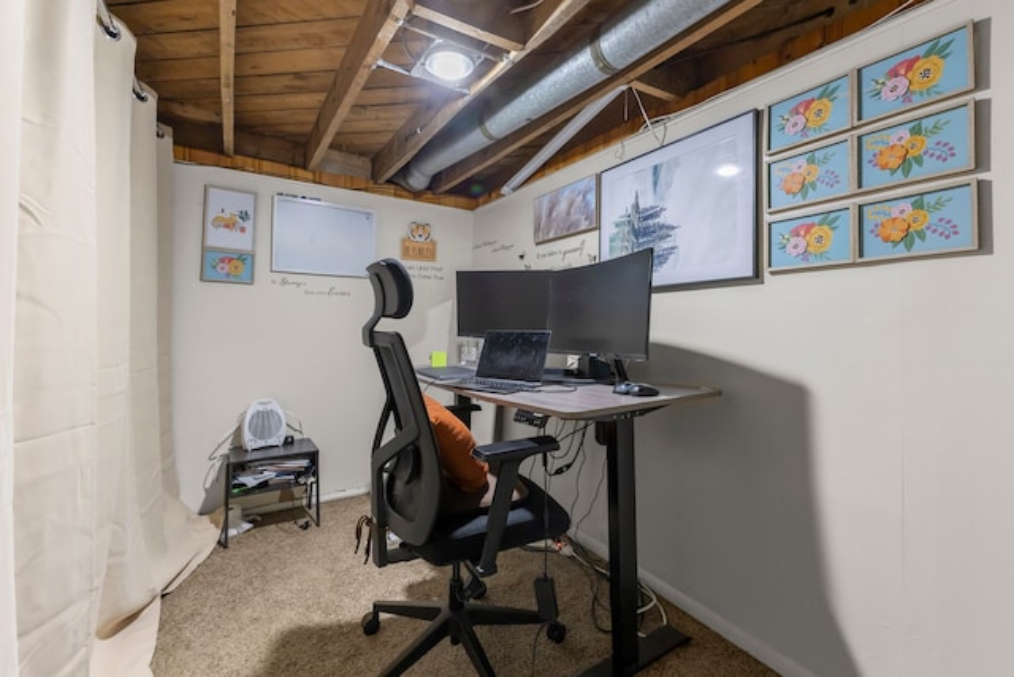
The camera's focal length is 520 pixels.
Input: Given 80 centimeters, is the chair mesh backrest at (407, 414) nearer the camera than that? Return a boolean.
Output: false
Input: Say the depth of the dual computer monitor at (566, 305). (in cm) Digits only.
Output: 242
Input: is the laptop at (509, 362) closer than 500 centimeters to the camera
Return a boolean.
Output: true
Input: What's the range from the camera to the spot at (529, 355) in cm? Digits only.
Output: 220
